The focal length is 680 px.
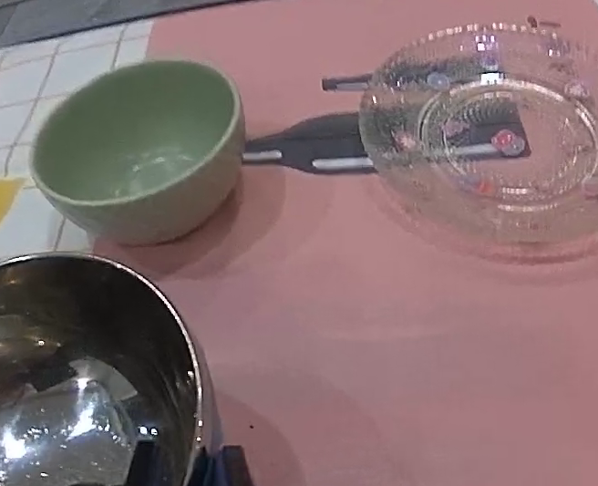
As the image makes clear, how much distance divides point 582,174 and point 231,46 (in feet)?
0.72

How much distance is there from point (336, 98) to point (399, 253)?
0.11 metres

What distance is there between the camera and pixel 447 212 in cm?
29.5

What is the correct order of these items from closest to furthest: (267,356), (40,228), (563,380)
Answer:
1. (563,380)
2. (267,356)
3. (40,228)

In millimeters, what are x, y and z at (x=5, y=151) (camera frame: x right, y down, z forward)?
(-172, -57, 376)

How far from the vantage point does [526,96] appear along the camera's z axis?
0.34m

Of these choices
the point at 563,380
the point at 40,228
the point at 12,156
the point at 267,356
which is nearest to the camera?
the point at 563,380

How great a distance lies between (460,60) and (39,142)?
223mm

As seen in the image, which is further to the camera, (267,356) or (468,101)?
(468,101)

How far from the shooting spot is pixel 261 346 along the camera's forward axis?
0.27 metres

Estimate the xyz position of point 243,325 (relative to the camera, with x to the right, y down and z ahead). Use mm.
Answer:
(-22, 33, 275)

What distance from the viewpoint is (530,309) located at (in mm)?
261

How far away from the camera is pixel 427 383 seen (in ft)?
0.81

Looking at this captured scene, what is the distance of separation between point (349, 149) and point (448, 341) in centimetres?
11.6

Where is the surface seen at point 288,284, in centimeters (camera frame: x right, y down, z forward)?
(-0.4, 1.7, 28.4)

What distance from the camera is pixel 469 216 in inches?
11.49

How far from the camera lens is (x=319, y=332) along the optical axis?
0.879ft

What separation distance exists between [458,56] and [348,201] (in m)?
0.12

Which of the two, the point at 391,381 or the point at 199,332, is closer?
the point at 391,381

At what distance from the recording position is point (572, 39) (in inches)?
14.39

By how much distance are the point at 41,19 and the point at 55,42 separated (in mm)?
1001

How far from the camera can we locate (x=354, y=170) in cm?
32.2
